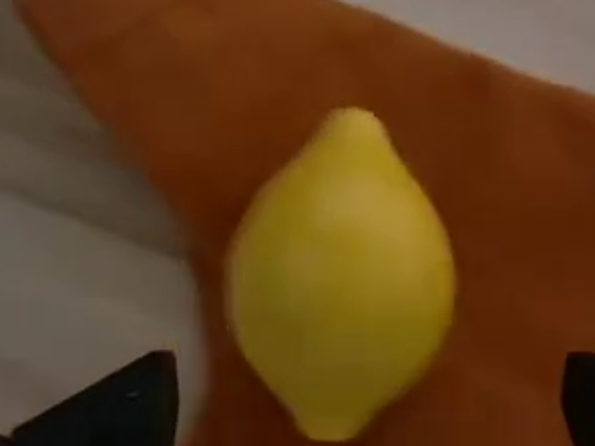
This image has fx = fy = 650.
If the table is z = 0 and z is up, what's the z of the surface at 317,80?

2.2 centimeters

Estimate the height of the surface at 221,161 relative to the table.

1.9 centimeters

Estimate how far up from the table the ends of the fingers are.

4.3 centimeters

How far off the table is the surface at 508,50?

0.0 centimeters

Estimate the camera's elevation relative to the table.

14.9 centimeters

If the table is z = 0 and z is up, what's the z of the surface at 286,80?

2.2 centimeters

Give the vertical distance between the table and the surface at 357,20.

2.4 centimeters

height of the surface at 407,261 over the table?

4.1 centimeters

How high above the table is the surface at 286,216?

3.8 centimeters

